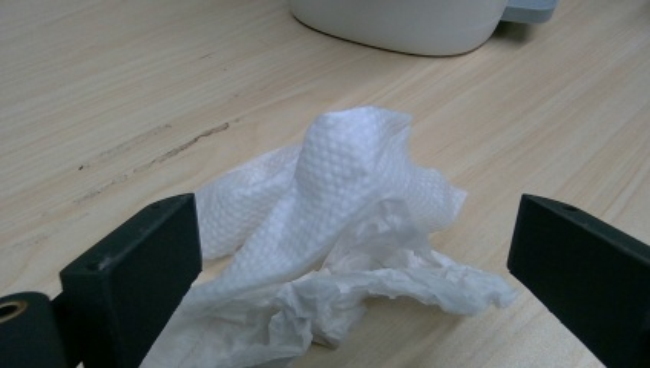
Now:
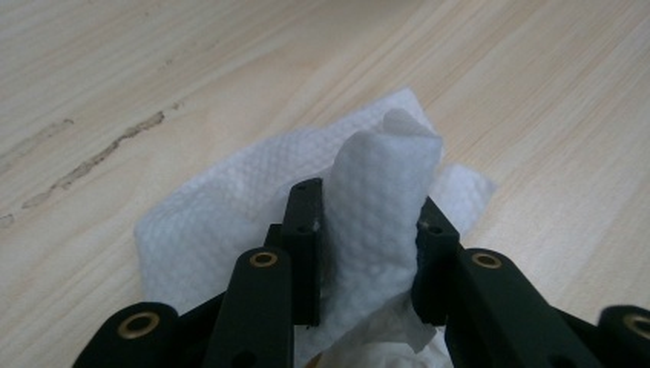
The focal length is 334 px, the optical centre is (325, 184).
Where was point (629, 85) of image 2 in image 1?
[562, 119]
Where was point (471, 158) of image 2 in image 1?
[439, 158]
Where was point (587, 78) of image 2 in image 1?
[531, 114]
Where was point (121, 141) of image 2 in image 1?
[199, 138]
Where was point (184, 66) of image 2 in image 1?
[245, 98]
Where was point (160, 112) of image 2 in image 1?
[226, 123]
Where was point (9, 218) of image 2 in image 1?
[124, 177]
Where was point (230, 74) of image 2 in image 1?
[275, 103]
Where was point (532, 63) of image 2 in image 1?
[489, 103]
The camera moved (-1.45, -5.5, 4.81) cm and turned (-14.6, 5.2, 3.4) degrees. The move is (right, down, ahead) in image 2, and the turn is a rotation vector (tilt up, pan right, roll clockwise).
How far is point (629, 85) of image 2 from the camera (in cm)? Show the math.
In image 1: (562, 119)
Lens distortion: small
With the camera's turn undone = (562, 119) rotated by (14.6, -5.2, -3.4) degrees = (531, 17)
Parallax in x = 531 - 629 = -98 px
Pixels from centre = 531 - 325 = 206 px
Depth = (focal length · move right - pixels from centre · move ahead) / parallax = (334 · (-1.45) - 206 · 4.81) / (-98) = (-484.3 - 990.86) / (-98) = -1475.16 / (-98) = 15.1 cm
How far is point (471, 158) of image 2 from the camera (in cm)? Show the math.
In image 1: (439, 158)
Lens distortion: small
With the camera's turn undone = (439, 158) rotated by (14.6, -5.2, -3.4) degrees = (407, 64)
Parallax in y = 64 - 158 = -94 px
Pixels from centre = 64 - 184 = -120 px
Depth = (focal length · move down - pixels from centre · move ahead) / parallax = (334 · (-5.5) - (-120) · 4.81) / (-94) = (-1837 - (-577.2)) / (-94) = -1259.8 / (-94) = 13.4 cm
